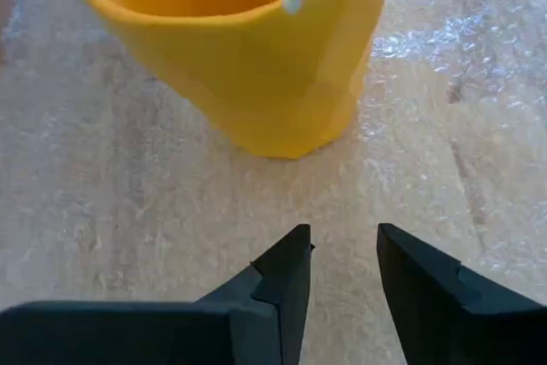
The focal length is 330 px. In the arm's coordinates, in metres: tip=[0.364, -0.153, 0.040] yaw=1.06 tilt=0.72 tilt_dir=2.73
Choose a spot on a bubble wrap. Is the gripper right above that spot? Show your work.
Bubble wrap: pixel (132, 208)
Going straight down, the gripper lands at: (337, 261)
Offset right in the image ≈ -0.102 m
Offset up in the image ≈ 0.027 m
Image right, in the arm's axes = (cos(yaw), sin(yaw)) = (cos(1.06), sin(1.06)) = (0.489, 0.872)
Image up, in the arm's axes = (-sin(yaw), cos(yaw)) = (-0.872, 0.489)
Move = offset right × image right + offset up × image up = -0.102 × (0.489, 0.872) + 0.027 × (-0.872, 0.489) = (-0.073, -0.076) m
Goal = tip + move = (0.364, -0.153) + (-0.073, -0.076) = (0.291, -0.229) m
Distance to move = √((-0.073)² + (-0.076)²) = 0.105 m
Lined up (within 0.02 m)? 0.105 ≥ 0.02, so no
